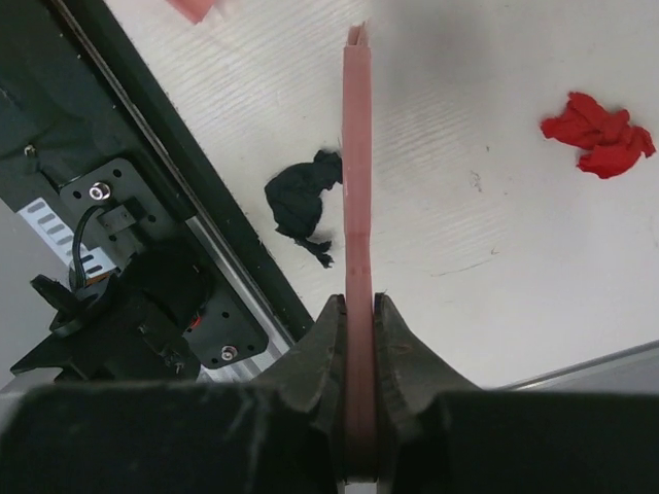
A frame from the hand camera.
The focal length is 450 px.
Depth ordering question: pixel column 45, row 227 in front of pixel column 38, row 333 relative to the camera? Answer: yep
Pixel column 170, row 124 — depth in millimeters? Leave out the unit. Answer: 326
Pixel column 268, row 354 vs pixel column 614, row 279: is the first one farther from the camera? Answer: yep
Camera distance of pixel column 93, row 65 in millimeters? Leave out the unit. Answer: 310
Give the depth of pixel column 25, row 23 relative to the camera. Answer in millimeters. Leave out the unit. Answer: 299
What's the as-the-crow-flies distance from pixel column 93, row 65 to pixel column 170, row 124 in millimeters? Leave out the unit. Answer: 59
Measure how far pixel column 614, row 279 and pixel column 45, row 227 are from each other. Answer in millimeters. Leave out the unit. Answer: 457
